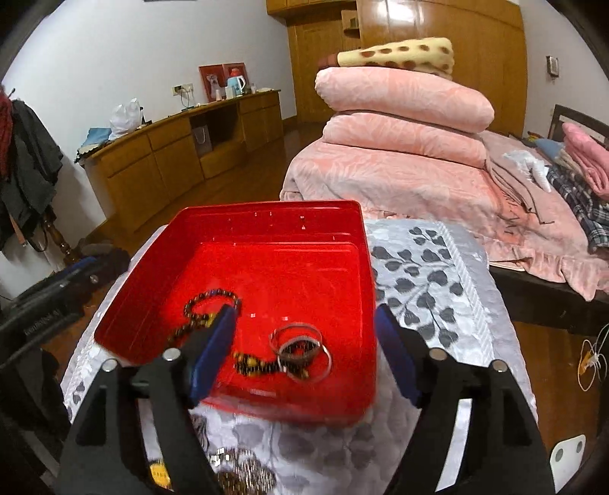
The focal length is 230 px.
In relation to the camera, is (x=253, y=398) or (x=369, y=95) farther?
(x=369, y=95)

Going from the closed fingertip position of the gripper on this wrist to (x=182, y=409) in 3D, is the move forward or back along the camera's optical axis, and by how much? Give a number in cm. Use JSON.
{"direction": "back", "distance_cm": 8.1}

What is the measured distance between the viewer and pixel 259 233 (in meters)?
0.317

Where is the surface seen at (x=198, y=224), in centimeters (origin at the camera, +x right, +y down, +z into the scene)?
(-15.7, -3.7, 31.7)

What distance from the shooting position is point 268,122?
2.276 meters

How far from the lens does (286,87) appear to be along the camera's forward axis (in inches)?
121.33

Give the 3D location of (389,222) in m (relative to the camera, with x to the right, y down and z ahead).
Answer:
(0.128, -0.041, 0.341)

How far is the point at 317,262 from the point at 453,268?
180mm

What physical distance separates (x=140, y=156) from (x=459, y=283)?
167.1cm

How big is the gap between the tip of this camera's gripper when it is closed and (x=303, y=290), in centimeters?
13.3

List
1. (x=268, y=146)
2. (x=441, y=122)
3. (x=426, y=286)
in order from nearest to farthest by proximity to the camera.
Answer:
(x=426, y=286), (x=441, y=122), (x=268, y=146)

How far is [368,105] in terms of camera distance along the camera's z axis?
26.39 inches

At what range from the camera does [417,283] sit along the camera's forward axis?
0.816 ft

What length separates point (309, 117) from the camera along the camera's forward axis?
3490mm

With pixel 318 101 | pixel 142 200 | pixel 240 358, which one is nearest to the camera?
pixel 240 358

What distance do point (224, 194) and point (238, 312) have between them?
1.491m

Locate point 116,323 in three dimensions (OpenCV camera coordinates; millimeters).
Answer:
(-196, 76, 174)

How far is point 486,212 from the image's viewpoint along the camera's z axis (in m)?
0.513

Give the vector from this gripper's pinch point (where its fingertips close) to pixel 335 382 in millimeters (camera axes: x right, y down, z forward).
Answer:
(25, 77, 49)

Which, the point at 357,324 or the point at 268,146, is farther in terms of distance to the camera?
the point at 268,146

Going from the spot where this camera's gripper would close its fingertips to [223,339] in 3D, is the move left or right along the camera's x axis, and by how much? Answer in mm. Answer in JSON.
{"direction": "left", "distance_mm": 37}

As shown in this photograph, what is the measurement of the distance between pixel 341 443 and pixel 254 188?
162.6cm

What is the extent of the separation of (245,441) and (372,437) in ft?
0.337

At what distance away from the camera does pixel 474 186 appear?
21.93 inches

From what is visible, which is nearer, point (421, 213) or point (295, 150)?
point (421, 213)

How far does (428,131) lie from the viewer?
25.26 inches

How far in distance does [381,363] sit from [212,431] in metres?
0.163
